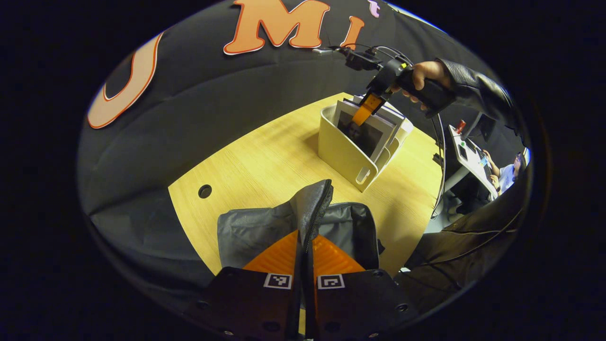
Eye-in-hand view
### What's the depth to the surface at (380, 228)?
About 15.3in.

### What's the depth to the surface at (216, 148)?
About 21.4in.

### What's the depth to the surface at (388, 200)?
About 17.4in.

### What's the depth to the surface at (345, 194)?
About 18.2in.

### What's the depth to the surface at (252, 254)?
About 12.6in.

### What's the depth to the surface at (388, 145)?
About 16.7in.

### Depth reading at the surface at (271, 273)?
The depth is 2.9in.

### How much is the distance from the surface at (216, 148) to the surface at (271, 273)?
23.8in or so.

